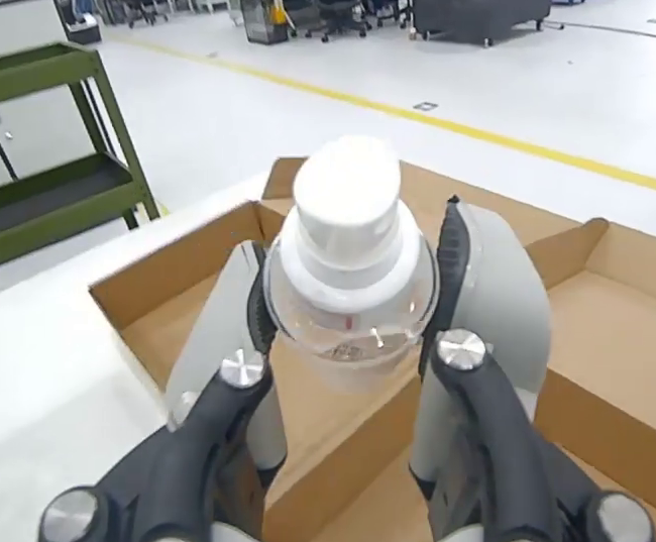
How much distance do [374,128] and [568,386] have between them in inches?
89.28

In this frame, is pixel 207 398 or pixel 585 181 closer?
pixel 207 398

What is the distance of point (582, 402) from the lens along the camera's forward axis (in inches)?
12.52

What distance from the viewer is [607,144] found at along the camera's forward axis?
1.899 meters

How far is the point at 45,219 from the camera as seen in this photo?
3.861ft

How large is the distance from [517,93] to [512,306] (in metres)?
2.792

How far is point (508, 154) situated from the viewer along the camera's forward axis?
1973 mm

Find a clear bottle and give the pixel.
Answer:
(347, 208)

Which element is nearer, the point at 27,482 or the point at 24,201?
the point at 27,482

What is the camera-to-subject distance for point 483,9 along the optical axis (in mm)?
3238

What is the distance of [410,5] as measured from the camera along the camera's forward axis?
4.343 metres

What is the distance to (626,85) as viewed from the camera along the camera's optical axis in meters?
2.374

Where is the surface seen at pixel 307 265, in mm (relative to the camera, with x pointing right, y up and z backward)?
(-4, 1, -91)

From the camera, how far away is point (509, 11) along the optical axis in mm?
3256

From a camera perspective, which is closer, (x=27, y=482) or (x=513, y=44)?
(x=27, y=482)

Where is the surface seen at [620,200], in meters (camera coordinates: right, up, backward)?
(1.006, 0.244, -1.579)

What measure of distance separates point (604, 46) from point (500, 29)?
2.437 ft

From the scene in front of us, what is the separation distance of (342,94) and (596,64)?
157.9 centimetres
